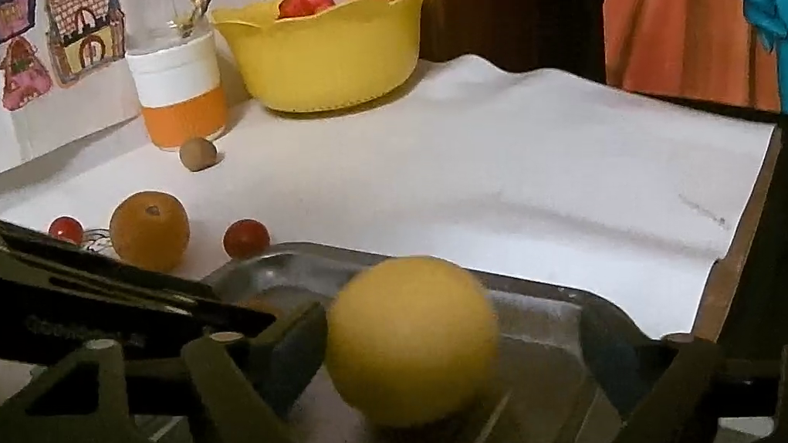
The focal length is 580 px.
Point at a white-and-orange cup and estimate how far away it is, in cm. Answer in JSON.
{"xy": [178, 84], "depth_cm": 44.4}
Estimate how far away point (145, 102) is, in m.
0.45
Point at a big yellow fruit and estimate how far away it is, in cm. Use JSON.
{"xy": [380, 339], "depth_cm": 14.1}
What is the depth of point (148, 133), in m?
0.49
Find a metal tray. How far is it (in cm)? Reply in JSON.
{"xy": [543, 411], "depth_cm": 18.2}
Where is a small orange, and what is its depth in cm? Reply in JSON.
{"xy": [148, 231], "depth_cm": 27.8}
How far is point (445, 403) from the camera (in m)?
0.15
